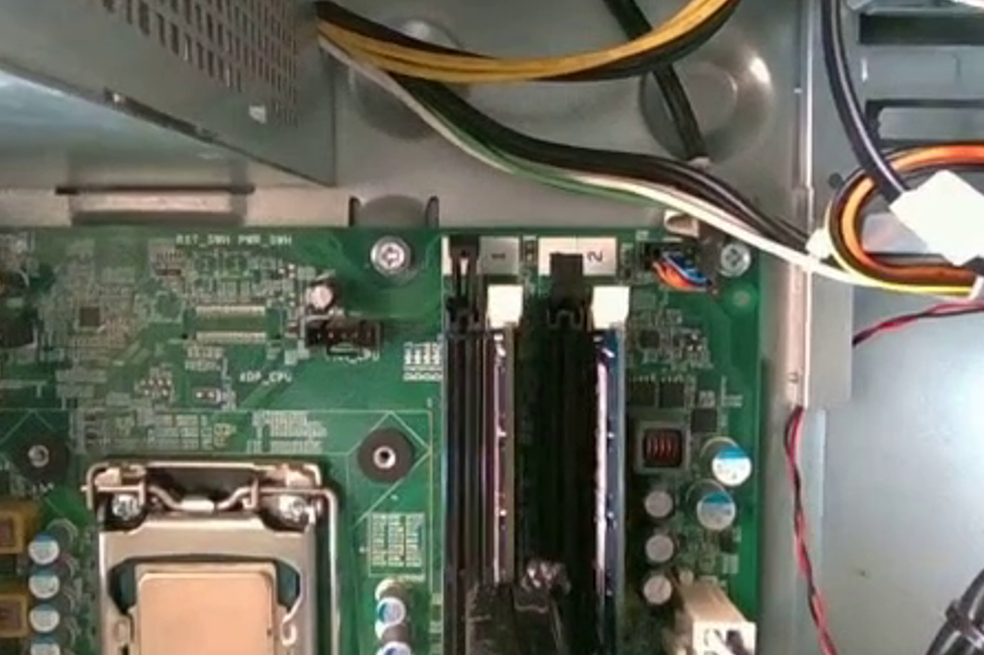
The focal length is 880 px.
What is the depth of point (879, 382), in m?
0.200
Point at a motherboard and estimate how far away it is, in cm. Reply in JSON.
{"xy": [195, 378], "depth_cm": 18.7}
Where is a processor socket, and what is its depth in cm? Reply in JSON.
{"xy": [208, 620], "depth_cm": 18.4}
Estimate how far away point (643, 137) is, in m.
0.193
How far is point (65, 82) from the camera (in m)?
0.064
